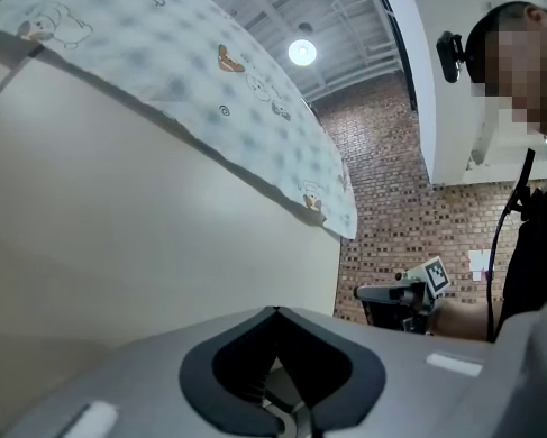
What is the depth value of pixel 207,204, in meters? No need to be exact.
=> 0.24 m from the camera.
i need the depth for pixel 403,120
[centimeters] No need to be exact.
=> Around 213 cm.
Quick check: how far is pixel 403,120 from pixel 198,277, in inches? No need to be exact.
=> Estimated: 133 in.
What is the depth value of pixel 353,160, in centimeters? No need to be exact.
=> It's 250 cm away.
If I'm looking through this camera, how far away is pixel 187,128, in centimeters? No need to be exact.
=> I'd say 20 cm.
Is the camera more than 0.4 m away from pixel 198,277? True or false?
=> False
